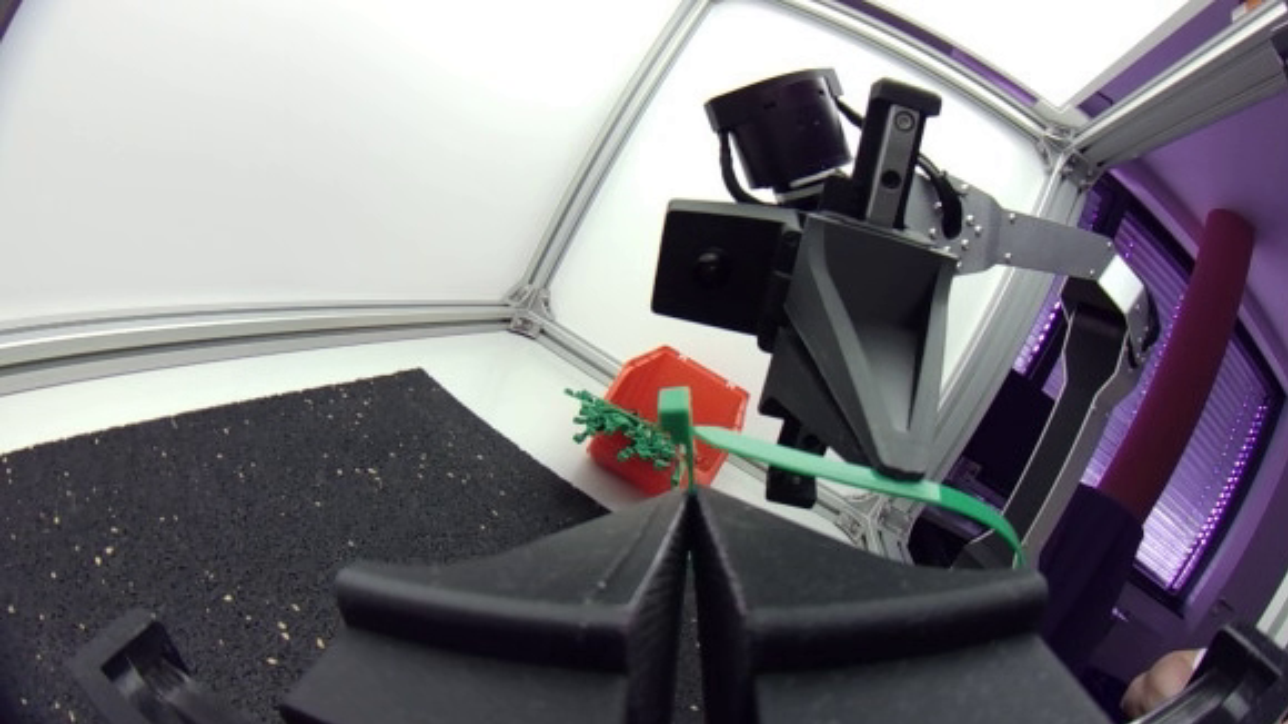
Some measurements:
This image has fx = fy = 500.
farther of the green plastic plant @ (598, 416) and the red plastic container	red plastic container
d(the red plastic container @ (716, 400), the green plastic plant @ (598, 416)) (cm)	29.3
